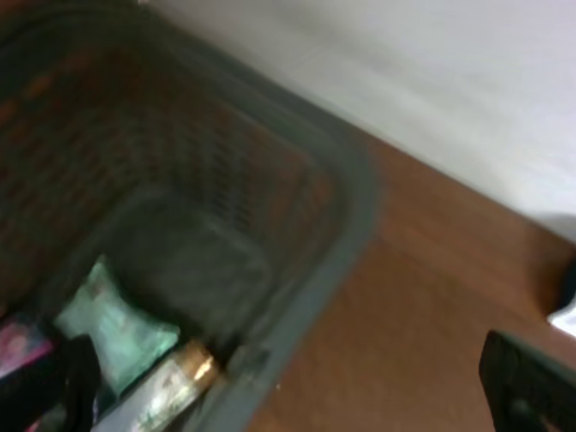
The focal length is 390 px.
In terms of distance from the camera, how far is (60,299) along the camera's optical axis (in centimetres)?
45.1

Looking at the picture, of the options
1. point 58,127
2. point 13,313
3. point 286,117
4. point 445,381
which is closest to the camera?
point 286,117

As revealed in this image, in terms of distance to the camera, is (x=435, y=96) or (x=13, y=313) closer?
(x=13, y=313)

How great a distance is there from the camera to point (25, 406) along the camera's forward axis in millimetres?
70

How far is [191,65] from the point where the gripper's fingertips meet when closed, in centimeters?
26.2

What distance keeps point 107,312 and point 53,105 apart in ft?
0.705

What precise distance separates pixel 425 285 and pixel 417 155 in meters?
0.206

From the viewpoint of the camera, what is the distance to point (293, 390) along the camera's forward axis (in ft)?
1.523

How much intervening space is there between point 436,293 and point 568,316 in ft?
0.535

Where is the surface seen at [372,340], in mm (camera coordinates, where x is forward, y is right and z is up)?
(497, 109, -159)

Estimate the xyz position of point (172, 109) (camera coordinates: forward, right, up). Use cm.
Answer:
(36.0, -10.7, 9.8)

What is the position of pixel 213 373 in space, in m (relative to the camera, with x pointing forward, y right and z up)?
(0.397, -0.076, -0.161)

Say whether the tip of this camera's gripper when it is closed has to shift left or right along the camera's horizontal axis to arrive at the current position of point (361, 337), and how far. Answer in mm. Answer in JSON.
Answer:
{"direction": "right", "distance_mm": 94}

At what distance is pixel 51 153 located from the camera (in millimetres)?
362

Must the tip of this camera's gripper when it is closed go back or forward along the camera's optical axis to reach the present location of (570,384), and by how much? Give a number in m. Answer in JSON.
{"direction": "back", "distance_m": 0.025}

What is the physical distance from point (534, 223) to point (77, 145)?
62.6 centimetres

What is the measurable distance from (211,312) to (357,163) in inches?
10.95

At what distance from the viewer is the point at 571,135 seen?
1.457 ft

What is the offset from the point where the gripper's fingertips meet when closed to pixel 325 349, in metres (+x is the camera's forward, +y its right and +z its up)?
(0.391, 0.047, -0.134)

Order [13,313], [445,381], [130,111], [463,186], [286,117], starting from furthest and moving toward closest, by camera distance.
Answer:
[463,186] > [445,381] > [13,313] > [130,111] > [286,117]

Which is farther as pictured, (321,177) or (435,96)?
(435,96)

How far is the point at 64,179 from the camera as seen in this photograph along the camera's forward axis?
0.395 metres

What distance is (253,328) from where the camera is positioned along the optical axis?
45.4 cm

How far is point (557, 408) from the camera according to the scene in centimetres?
6.8

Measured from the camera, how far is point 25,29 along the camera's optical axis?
0.287 metres

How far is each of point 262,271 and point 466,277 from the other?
0.950ft

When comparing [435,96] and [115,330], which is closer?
[115,330]
